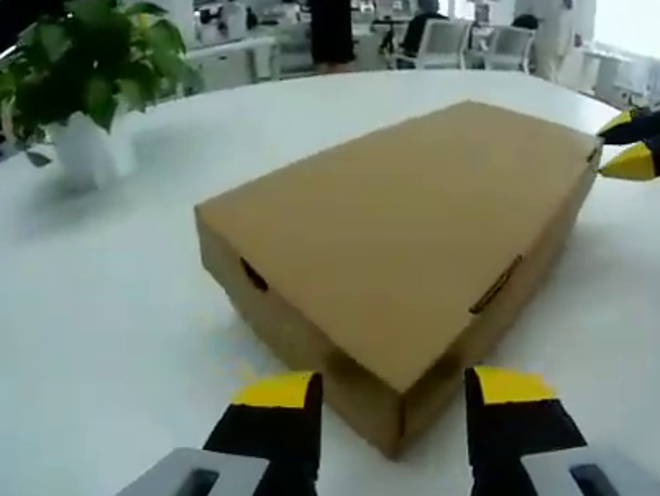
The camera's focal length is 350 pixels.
Input: For this image, is the spot at pixel 463,289 less than 30 cm away from the camera?
A) Yes B) No
Output: A) Yes
Input: what is distance of the spot at pixel 306,403 to the camera
A) 5 cm B) 9 cm
Output: B) 9 cm
Input: How much is the distance from the spot at pixel 481,45 to the spot at pixel 595,248?
A) 147 cm B) 352 cm C) 228 cm
Output: B) 352 cm
Input: Estimate the camera's range to the spot at pixel 171,375.
A) 21 cm B) 94 cm C) 10 cm D) 44 cm
Output: A) 21 cm
